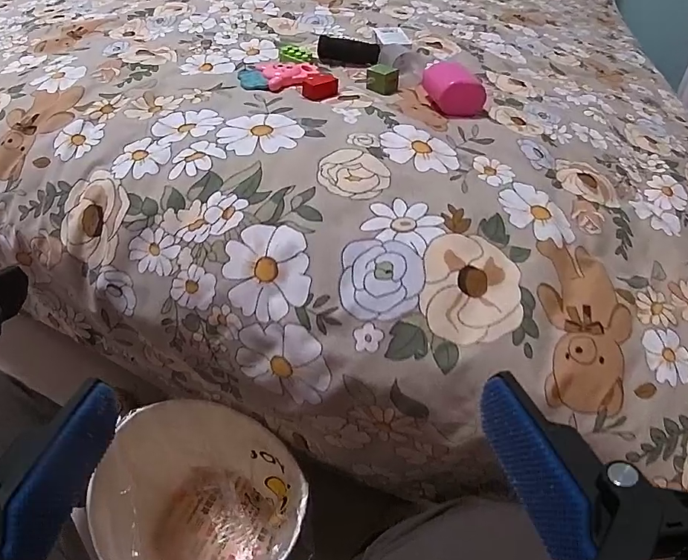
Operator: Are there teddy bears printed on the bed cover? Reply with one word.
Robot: Yes
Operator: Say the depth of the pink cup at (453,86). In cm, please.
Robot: 48.1 centimeters.
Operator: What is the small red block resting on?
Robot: The flowered bed cover
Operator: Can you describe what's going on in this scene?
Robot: A bed with a floral and teddy bear patterned cover fills most of the view, with a small group of colorful objects lying on it, including red and green blocks and a pink cup-like item. A white bin with a clear liner stands on the floor beside the bed. Two blue-padded gripper fingers reach in from the lower edges.
